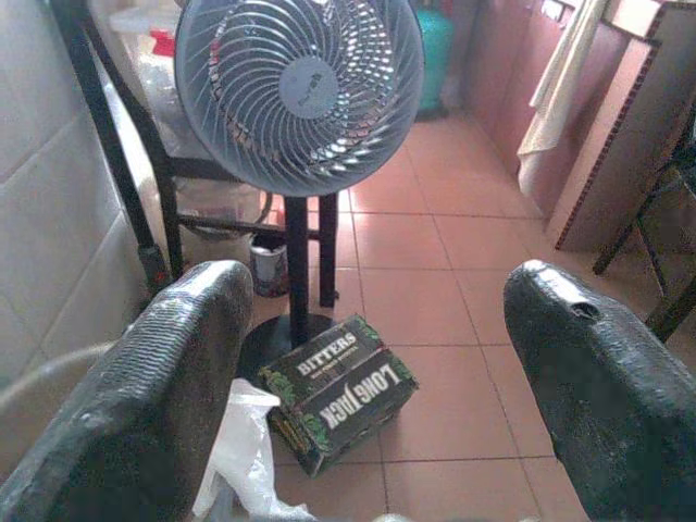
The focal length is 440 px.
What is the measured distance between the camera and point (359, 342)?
2.799 feet

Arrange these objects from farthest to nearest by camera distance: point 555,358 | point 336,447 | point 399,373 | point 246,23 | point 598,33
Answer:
point 598,33, point 399,373, point 336,447, point 246,23, point 555,358

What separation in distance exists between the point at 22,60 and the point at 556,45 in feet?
4.496

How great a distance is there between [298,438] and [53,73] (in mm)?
707

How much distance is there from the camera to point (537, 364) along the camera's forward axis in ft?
0.285

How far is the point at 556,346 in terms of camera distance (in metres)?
0.078

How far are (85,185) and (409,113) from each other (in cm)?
60.6

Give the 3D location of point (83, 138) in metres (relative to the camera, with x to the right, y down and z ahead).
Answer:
(-0.464, -0.209, 0.765)

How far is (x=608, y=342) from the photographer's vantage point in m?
0.066

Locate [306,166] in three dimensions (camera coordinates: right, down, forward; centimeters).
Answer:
(-4.9, -9.9, 47.8)

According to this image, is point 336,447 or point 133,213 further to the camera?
point 133,213

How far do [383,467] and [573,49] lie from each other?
114.0cm

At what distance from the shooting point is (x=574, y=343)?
2.83 inches

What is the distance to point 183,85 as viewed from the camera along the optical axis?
16.25 inches

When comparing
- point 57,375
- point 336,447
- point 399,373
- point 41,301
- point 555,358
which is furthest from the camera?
point 399,373

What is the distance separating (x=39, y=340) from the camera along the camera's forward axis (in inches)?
25.42

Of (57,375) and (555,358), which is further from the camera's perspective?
(57,375)

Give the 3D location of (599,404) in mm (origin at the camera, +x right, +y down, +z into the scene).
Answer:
(37, 22, 67)

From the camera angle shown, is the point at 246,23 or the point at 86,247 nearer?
the point at 246,23

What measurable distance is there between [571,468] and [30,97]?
2.577ft

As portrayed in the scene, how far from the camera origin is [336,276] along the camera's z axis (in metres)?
1.181

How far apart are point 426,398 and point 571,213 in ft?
2.358

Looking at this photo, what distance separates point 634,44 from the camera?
1045 millimetres
